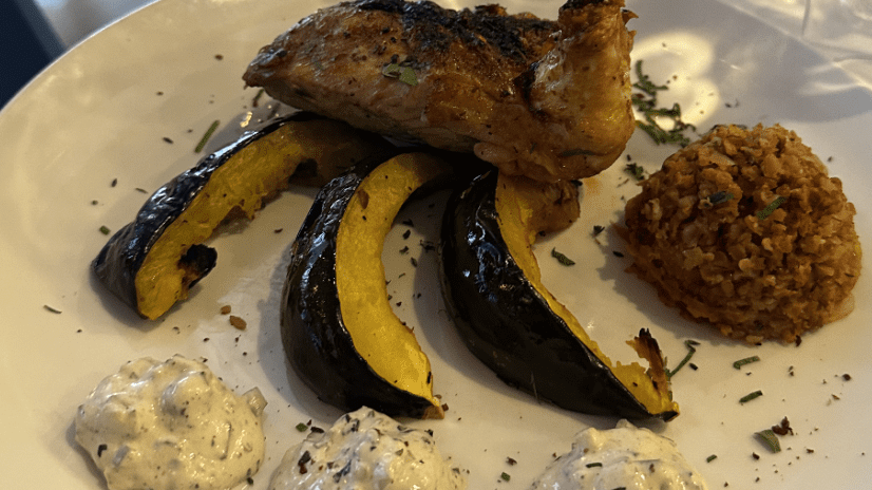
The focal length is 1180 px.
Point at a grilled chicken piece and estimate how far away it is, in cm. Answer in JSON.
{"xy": [468, 77], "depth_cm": 41.7}
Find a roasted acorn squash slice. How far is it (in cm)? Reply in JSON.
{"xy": [213, 199], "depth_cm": 40.6}
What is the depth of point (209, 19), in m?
0.479
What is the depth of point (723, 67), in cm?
47.2
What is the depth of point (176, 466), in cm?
35.1
